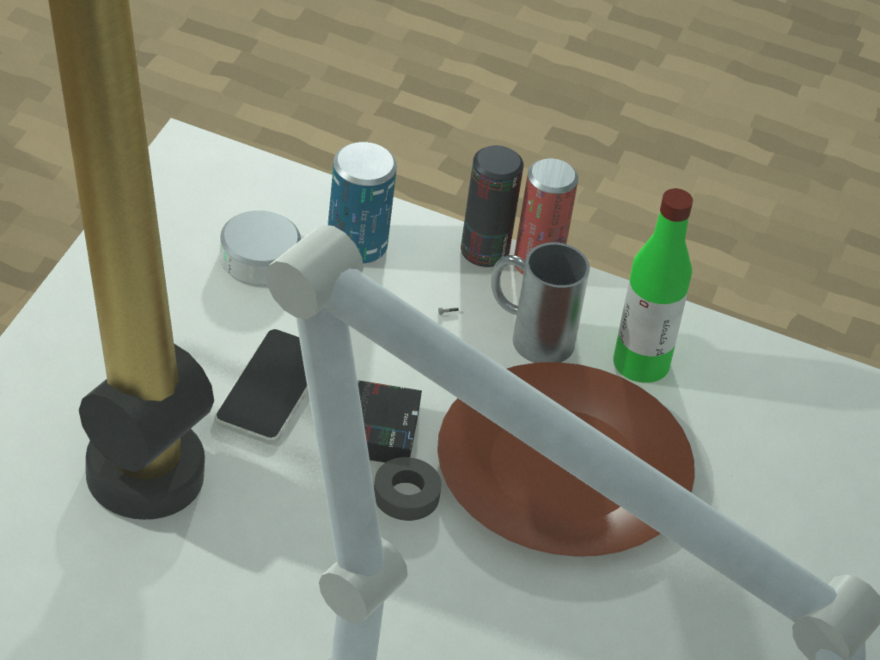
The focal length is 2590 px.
What's the distance to the box at x=388, y=419 from the camera position in m? Just the number.

2.57

Are the camera and the spot at x=248, y=271 separated by more than 6 m?

no

Depth to the bottle at x=656, y=295, please. I need it in m. Just the number.

2.59

Guess how far the phone at x=266, y=389 is from the lens. I need it in m. Just the number.

2.60

How far from the camera would you say the mug at x=546, y=300 is in m? Just the number.

2.61

Distance, the phone at x=266, y=389 to the bottle at x=656, y=295 in m? Just the number.

0.40

Work out how far the spot at x=197, y=405 is from the camera's viewpoint. I need it in m. Just the number.

2.44

